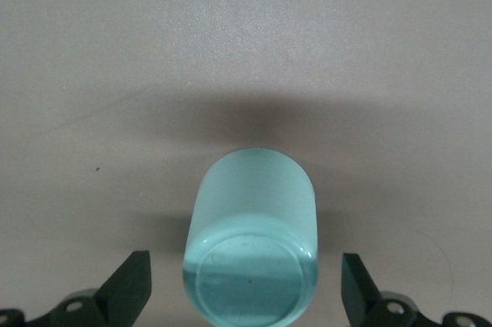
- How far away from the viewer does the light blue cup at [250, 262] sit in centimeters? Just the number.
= 12.9
